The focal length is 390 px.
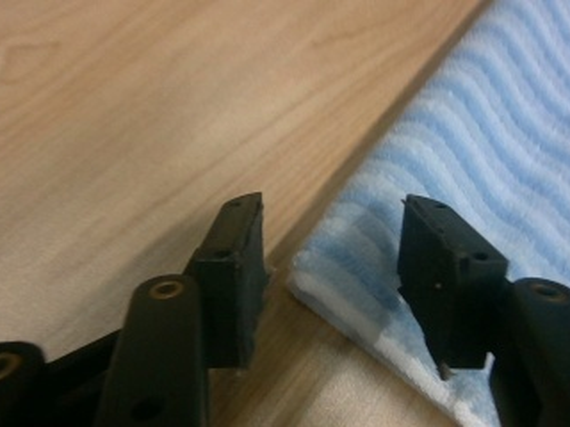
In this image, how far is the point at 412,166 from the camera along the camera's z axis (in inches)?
5.27

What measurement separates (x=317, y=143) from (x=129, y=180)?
2.47 inches

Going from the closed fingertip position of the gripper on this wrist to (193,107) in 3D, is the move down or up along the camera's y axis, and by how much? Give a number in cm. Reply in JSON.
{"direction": "up", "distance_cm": 4.3}

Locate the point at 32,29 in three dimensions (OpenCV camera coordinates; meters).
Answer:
(-0.082, -0.060, 0.128)

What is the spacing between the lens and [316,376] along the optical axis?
11.2 centimetres

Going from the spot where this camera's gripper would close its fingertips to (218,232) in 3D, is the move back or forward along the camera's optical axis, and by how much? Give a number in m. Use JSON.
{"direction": "back", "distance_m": 0.032}

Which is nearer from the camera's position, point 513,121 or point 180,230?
point 180,230

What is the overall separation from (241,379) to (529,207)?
12.2 cm

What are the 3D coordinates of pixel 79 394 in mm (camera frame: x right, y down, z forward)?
(-32, 29, 62)

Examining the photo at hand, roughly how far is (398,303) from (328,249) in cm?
2.6

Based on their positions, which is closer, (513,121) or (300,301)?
(300,301)

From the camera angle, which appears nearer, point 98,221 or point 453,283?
point 453,283

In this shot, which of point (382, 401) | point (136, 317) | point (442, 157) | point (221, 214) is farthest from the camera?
point (442, 157)

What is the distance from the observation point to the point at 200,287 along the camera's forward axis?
0.073 m

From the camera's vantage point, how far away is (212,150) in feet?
0.416

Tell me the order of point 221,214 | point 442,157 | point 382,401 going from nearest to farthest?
1. point 221,214
2. point 382,401
3. point 442,157

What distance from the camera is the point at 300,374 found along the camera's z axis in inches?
4.37

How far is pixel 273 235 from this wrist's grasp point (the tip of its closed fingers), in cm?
1.9

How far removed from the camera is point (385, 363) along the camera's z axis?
0.116 meters

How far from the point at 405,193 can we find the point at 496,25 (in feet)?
0.313

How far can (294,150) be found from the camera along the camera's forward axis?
13.3 cm

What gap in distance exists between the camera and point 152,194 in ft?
0.390

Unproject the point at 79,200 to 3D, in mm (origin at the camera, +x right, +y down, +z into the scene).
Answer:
(-60, -4, 114)

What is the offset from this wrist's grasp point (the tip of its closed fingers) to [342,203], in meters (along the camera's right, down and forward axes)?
(0.006, -0.011, 0.014)

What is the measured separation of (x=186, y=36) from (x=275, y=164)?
5.7 cm

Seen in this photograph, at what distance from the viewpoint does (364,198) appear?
0.127 m

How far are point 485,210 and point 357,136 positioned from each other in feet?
0.180
